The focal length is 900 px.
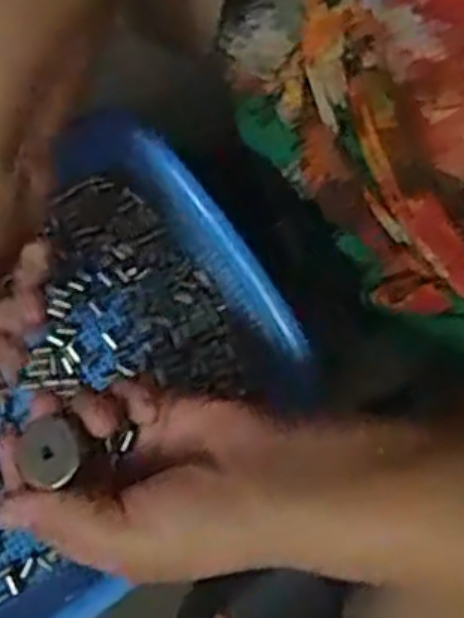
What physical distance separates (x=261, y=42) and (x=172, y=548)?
10.30 inches

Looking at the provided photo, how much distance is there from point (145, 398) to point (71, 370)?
12.3 centimetres

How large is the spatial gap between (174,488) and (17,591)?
17.3 centimetres

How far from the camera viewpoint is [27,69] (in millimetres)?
352

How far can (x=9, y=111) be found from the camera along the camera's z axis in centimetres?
34.9

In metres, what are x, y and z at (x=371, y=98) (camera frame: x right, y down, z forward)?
(0.066, -0.100, 0.426)

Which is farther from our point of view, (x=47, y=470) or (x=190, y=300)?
(x=190, y=300)

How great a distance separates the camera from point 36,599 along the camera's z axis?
1.622 ft

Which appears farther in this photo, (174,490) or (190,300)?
(190,300)

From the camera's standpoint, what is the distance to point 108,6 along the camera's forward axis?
36.8 cm

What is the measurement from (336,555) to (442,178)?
0.540ft

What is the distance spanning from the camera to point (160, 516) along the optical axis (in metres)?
0.36

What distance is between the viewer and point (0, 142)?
34.9 centimetres

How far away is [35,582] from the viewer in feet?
1.63

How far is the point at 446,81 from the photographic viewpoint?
353 mm

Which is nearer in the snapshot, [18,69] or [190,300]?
[18,69]

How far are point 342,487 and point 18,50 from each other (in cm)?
21.5

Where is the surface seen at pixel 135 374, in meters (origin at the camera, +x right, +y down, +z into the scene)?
(-0.054, 0.036, 0.511)

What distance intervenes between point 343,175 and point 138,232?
120 millimetres

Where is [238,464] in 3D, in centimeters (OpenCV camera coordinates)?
(0.2, 6.0, 37.4)

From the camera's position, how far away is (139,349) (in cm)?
51.2
